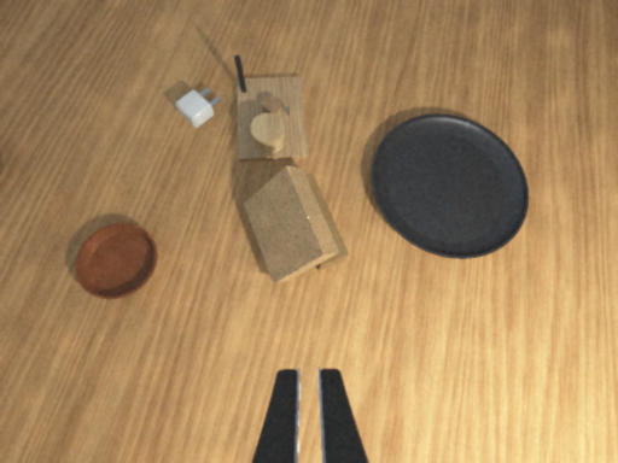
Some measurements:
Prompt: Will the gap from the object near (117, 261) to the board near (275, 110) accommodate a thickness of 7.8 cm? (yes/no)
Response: yes

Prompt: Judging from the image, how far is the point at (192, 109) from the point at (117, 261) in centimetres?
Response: 22.3

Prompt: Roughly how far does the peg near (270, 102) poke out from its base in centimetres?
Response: 0.9

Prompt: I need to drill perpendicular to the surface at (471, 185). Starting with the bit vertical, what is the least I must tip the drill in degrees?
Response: 0

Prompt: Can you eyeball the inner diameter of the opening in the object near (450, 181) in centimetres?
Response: 20.8

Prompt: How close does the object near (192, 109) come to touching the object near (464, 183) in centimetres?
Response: 23.3

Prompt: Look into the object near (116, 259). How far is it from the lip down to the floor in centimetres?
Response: 1.2

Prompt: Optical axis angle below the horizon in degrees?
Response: 73

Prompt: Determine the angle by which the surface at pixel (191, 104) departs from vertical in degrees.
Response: 90

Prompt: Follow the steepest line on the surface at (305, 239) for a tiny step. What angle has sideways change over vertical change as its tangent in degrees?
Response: 45

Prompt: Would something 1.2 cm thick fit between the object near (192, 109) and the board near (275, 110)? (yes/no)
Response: yes

